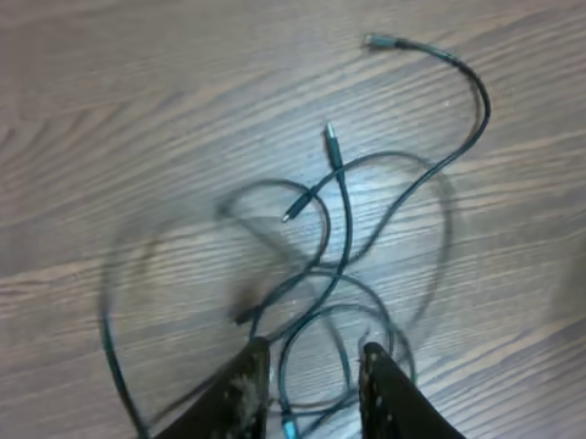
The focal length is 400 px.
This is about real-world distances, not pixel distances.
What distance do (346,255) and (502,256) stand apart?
0.141 metres

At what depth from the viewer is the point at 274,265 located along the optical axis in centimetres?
34.1

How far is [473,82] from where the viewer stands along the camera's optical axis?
355mm

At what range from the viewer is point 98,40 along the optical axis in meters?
0.358

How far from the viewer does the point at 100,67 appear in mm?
355

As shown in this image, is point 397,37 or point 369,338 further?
point 397,37

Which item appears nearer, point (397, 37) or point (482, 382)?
point (482, 382)

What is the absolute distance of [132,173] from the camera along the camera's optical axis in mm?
348

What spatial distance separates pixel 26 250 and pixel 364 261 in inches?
11.14

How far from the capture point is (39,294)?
13.36 inches

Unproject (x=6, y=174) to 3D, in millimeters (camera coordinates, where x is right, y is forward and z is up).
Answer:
(-239, 348, 37)

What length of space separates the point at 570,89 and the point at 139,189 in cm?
40.4

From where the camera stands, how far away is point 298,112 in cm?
35.2

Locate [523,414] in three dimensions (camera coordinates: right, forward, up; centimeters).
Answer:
(20.2, 33.1, -17.1)

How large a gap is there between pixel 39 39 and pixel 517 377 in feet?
1.678

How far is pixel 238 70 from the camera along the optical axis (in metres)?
0.355
